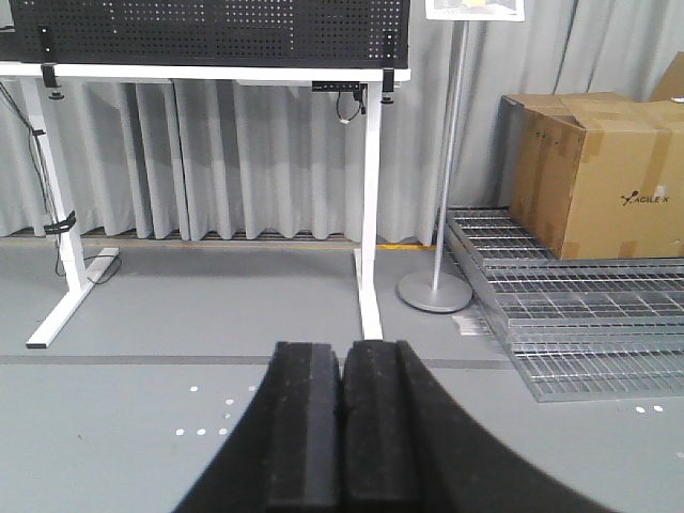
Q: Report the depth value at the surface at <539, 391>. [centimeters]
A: approx. 147.4 cm
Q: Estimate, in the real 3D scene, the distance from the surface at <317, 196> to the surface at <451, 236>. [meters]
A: approx. 0.594 m
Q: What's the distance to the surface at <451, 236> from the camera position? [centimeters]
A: approx. 223.4 cm
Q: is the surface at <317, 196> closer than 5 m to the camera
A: yes
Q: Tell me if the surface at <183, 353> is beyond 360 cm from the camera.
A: no
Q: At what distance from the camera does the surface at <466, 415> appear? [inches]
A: approx. 3.6 in
